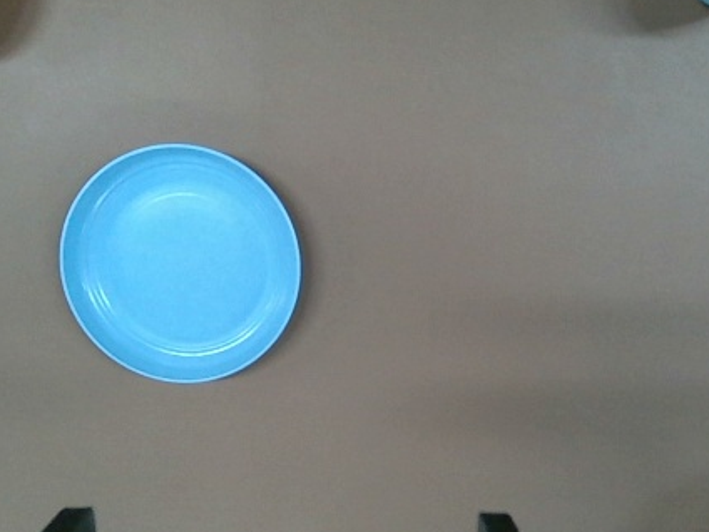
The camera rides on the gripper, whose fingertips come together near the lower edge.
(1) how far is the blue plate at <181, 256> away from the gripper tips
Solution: 412mm.
